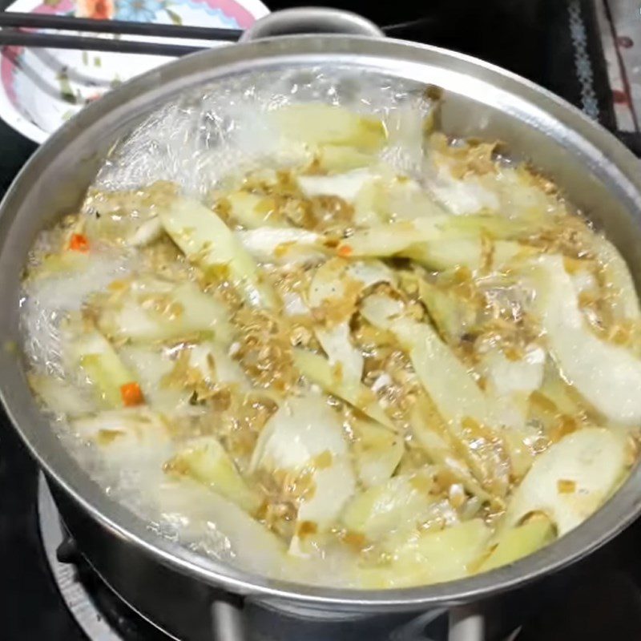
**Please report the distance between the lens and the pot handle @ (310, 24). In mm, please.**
769

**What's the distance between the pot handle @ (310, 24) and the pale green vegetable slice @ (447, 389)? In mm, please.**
229

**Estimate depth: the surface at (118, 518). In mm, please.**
569

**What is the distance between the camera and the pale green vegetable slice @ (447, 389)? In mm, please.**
650

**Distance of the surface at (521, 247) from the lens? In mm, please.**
700

